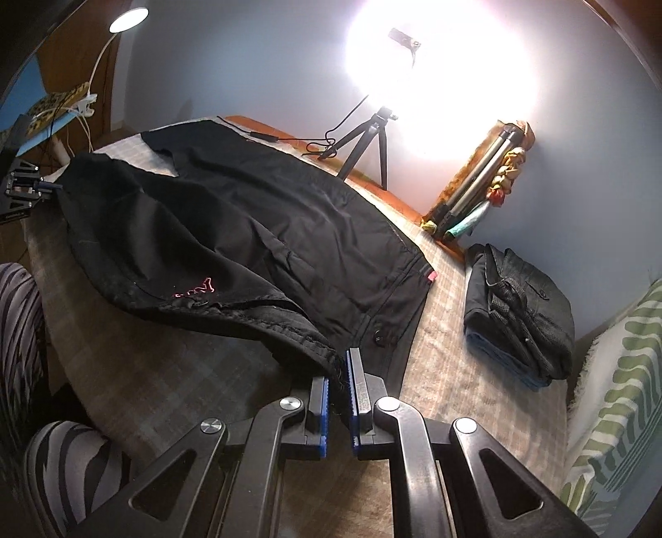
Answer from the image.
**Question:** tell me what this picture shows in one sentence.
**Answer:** a robot gripper is holding the edge of a black garment spread over a checked cloth on a table, with a bright light, a small tripod and a folded stack of dark clothes nearby.

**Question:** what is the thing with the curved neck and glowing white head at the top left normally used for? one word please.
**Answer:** lighting

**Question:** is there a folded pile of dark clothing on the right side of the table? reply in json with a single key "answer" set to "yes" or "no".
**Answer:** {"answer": "yes"}

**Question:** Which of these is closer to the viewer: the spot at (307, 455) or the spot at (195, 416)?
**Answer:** spot at (307, 455)

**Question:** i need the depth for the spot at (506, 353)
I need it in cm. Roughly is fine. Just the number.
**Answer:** 33

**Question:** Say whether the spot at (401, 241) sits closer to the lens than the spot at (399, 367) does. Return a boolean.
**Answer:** False

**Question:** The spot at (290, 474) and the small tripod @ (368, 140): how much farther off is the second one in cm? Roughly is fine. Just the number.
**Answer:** 26

